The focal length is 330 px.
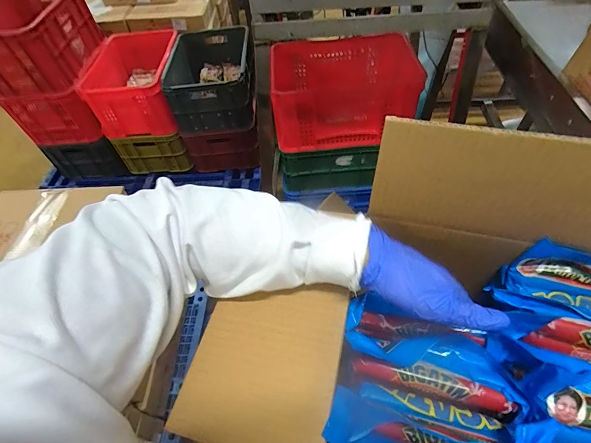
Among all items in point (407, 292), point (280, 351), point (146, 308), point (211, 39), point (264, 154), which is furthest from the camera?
point (211, 39)

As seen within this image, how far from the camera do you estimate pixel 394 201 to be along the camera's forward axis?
346mm

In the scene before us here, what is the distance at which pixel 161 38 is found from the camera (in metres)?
1.662

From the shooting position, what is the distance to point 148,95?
4.522 ft

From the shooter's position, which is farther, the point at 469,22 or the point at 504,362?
the point at 469,22

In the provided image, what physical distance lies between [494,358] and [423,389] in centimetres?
7.2

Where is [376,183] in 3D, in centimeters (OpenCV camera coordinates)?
(8.1, -3.8, 33.2)

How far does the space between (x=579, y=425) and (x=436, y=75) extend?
1495 millimetres

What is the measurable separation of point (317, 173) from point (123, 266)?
123.2 centimetres

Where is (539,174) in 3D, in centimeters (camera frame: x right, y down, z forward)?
(20.5, -3.9, 27.9)

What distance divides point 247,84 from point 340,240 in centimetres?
131.0

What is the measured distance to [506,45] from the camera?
93.7cm

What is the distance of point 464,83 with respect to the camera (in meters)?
0.858

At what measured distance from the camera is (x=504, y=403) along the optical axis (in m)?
0.290

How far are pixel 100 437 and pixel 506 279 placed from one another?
39.1 cm

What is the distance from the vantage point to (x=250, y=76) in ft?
4.572

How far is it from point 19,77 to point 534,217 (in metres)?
1.762

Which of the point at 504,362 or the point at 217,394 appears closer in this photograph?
the point at 217,394

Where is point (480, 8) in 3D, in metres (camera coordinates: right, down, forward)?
(0.387, -0.446, 0.695)

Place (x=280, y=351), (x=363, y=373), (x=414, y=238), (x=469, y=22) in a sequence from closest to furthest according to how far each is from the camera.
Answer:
(x=280, y=351), (x=363, y=373), (x=414, y=238), (x=469, y=22)

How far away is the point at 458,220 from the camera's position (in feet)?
1.127

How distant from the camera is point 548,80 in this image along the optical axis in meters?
0.861
